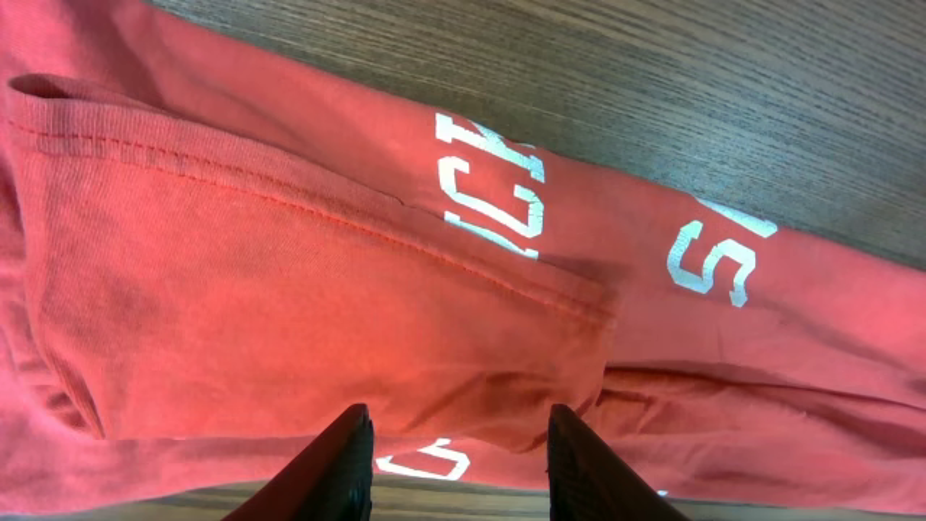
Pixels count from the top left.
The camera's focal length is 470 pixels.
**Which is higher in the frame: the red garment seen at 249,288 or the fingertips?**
the red garment seen at 249,288

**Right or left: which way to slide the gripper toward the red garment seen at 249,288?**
left

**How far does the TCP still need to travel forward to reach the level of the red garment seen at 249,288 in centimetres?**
about 7.0cm

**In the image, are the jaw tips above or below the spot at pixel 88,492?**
above

